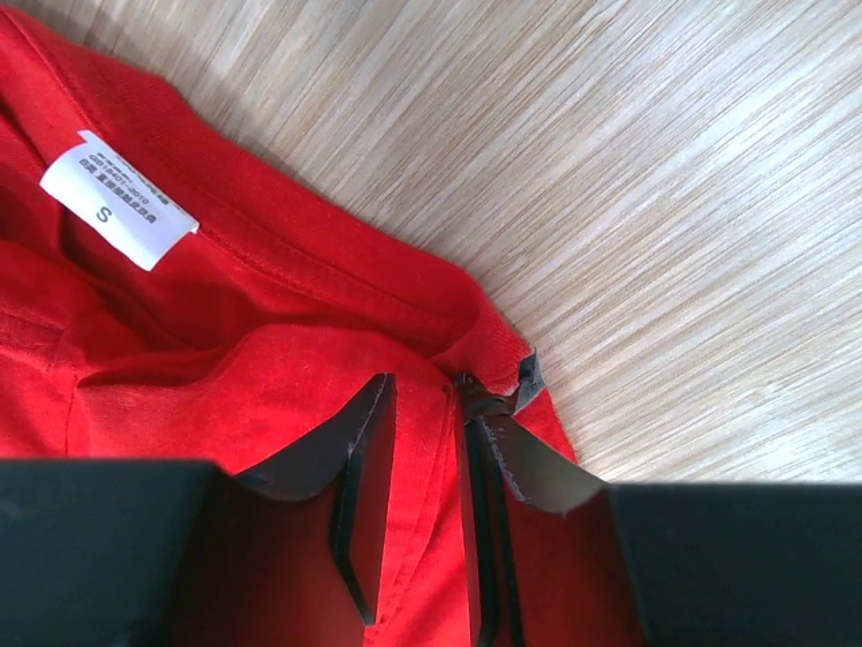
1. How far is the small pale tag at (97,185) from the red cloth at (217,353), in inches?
around 2.7 inches
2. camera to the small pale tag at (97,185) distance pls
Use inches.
around 4.0 inches
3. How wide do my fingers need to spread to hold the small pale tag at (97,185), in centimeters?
around 1.4 centimeters
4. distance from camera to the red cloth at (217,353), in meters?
around 0.159 meters
